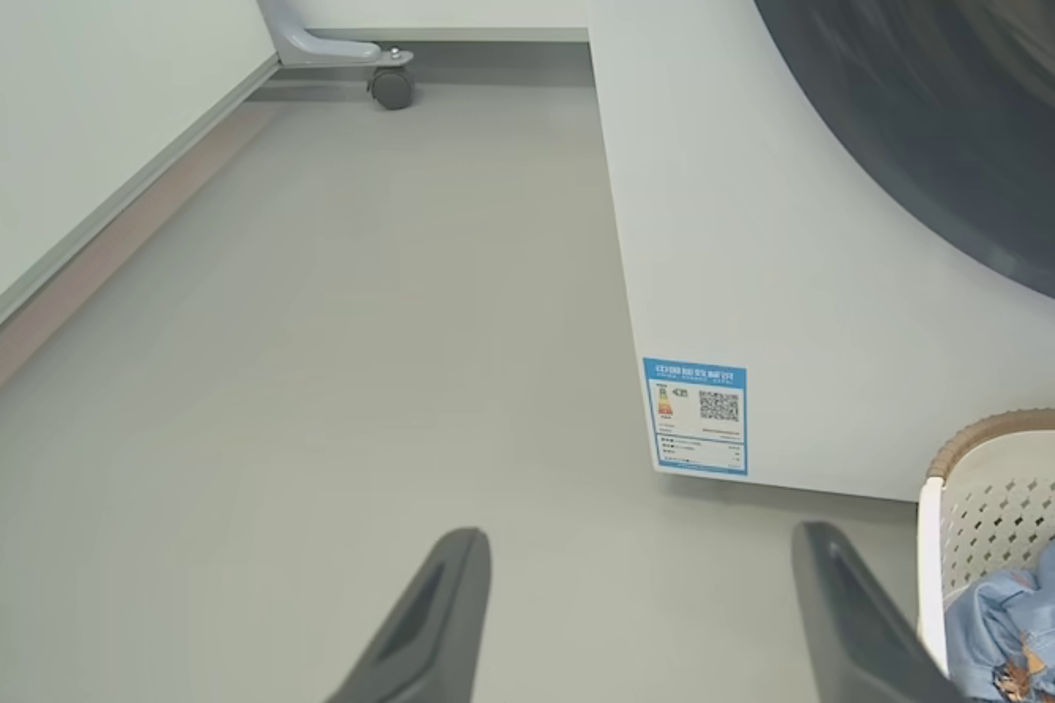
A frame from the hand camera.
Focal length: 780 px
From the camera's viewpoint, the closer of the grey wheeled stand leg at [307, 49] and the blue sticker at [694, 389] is the blue sticker.
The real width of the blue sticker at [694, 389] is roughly 6 cm.
